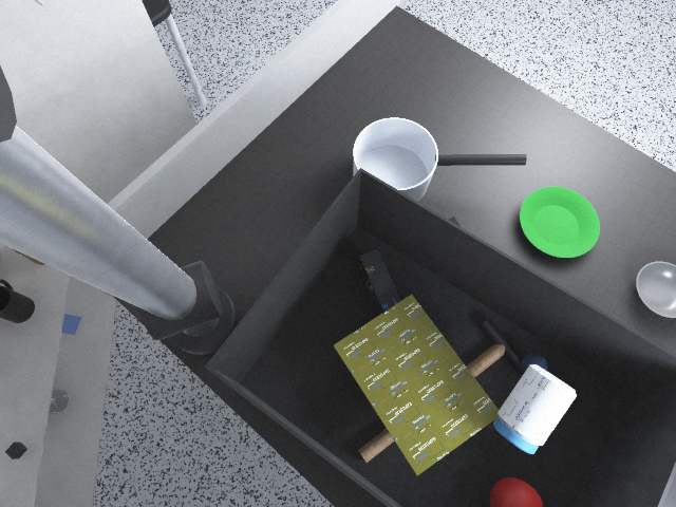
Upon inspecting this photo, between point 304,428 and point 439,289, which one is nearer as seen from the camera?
point 304,428

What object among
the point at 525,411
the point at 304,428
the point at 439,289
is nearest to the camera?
the point at 525,411

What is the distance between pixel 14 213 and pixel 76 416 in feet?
4.538

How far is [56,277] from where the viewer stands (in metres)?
1.324

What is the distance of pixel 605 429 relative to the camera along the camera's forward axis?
852 mm

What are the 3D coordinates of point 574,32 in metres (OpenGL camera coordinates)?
(1.003, 0.940, -2.029)

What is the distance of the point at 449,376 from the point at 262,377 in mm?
341

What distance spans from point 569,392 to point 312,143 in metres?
0.713

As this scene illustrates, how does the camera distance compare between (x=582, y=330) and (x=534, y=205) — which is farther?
(x=534, y=205)

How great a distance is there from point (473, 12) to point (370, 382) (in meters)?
1.878

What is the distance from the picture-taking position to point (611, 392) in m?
0.875

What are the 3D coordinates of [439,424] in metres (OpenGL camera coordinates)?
(0.162, -0.270, -0.757)

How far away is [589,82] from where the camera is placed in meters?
1.931

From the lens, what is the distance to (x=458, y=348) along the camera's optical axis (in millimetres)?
906

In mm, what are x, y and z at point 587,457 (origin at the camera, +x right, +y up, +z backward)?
(437, -357, -835)

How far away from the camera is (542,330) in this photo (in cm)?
87.1

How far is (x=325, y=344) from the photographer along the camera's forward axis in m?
0.910

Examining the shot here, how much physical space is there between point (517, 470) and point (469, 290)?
324mm

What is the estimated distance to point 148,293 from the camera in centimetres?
58.6

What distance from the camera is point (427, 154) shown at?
1018 mm

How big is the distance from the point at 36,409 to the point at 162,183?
0.725m

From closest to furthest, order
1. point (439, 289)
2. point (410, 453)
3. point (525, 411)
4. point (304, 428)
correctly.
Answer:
1. point (525, 411)
2. point (410, 453)
3. point (304, 428)
4. point (439, 289)
